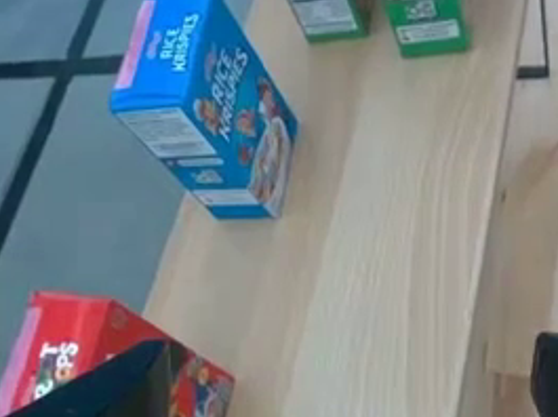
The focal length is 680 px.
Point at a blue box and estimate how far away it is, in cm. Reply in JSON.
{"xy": [198, 100], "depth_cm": 32.8}
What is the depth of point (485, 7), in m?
0.43
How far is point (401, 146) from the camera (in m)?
0.41
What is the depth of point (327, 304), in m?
0.38
